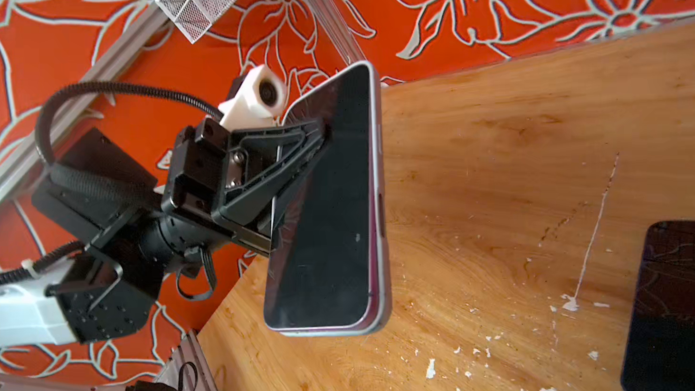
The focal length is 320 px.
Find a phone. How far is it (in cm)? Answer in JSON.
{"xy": [329, 284], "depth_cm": 15.6}
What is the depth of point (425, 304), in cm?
38.5
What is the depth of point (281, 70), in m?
0.74
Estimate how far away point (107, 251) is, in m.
0.26
